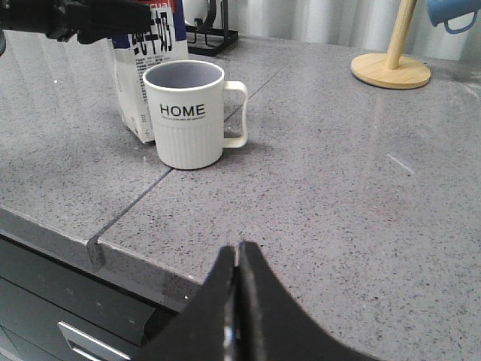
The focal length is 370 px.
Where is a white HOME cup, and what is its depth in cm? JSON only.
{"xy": [184, 89], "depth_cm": 34.3}
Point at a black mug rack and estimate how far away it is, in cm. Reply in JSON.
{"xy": [218, 39], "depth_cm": 75.4}
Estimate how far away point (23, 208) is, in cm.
35.7
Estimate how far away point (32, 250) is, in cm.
43.6
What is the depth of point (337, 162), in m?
0.416
